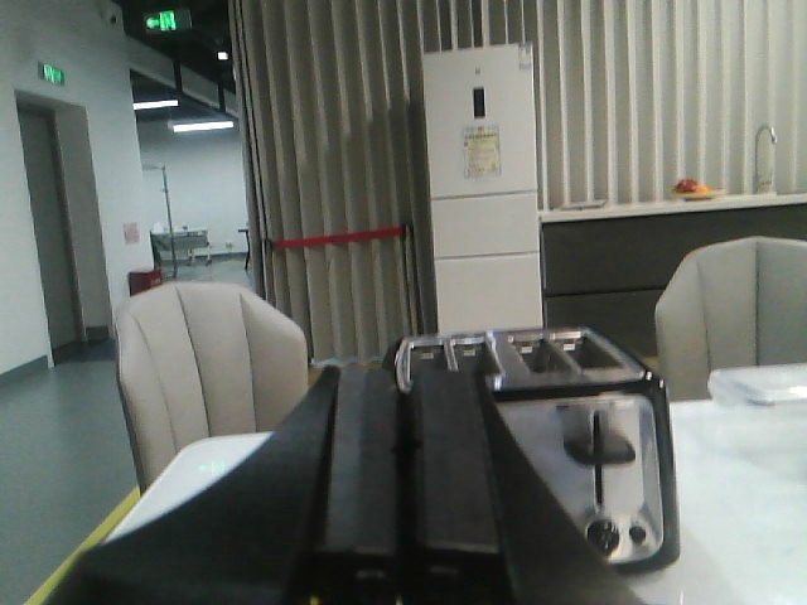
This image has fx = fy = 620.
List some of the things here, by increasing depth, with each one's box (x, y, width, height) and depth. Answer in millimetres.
1. silver toaster: [395, 328, 283, 242], 529 mm
2. beige chair: [116, 282, 192, 207], 1596 mm
3. beige chair: [656, 237, 151, 163], 1673 mm

